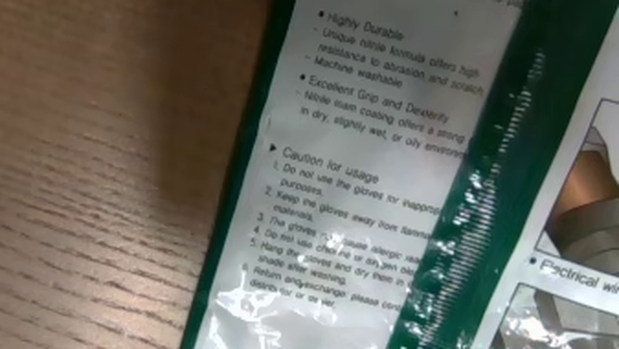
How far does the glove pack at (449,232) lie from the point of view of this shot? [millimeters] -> 155 mm
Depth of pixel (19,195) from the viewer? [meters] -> 0.157 m
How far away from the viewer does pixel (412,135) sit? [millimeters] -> 151 mm
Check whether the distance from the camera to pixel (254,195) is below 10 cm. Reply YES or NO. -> NO
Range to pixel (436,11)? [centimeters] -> 14.6 cm
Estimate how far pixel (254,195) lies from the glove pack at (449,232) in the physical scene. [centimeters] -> 4.9 cm
